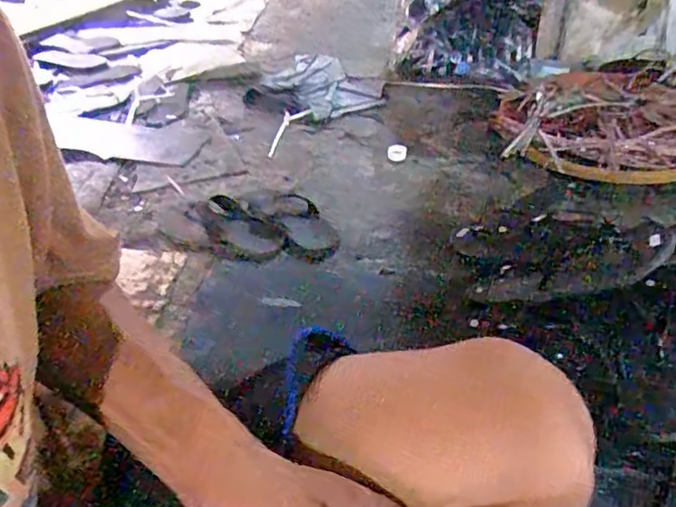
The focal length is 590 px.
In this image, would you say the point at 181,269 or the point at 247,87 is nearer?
the point at 181,269

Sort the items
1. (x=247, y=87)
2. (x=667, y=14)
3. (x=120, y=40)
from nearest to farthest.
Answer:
(x=667, y=14) < (x=247, y=87) < (x=120, y=40)

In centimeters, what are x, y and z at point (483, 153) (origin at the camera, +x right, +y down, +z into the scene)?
(31.0, -21.4, 125.2)

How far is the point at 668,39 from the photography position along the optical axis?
4.306 feet

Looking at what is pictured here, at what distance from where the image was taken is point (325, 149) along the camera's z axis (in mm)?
1322

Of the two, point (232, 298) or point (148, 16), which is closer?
point (232, 298)

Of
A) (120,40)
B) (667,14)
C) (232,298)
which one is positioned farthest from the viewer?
(120,40)

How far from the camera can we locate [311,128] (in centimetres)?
139.6

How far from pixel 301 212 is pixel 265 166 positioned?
245 mm

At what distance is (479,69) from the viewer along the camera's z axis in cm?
142.1

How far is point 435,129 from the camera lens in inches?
52.78

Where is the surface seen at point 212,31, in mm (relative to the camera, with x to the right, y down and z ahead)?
(-436, -772, 2042)

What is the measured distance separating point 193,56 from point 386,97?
649 mm

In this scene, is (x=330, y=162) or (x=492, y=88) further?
(x=492, y=88)

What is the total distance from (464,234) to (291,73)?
0.802 metres

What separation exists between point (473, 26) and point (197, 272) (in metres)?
0.841

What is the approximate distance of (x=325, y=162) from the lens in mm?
1291

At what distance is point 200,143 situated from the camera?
139.6cm

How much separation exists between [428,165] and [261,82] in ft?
1.770

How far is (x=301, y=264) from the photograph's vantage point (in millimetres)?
1017

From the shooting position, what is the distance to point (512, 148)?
1.219 metres

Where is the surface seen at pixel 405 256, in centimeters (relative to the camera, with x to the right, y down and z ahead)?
(11.8, 0.5, 102.1)

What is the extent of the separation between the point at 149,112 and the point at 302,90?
1.334 ft
